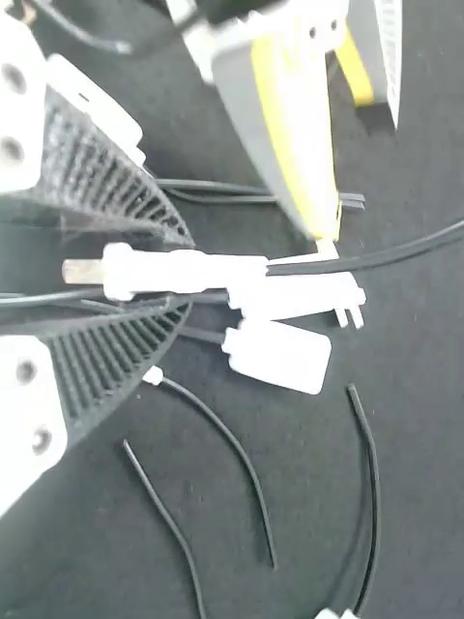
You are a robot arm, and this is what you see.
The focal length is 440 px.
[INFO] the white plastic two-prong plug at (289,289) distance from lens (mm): 227
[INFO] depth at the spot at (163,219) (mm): 117
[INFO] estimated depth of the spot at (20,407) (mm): 73
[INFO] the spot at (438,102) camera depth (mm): 287
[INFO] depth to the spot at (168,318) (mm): 124
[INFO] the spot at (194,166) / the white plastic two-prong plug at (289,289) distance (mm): 82
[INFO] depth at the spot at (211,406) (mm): 231
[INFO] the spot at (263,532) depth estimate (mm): 239
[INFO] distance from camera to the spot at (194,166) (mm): 232
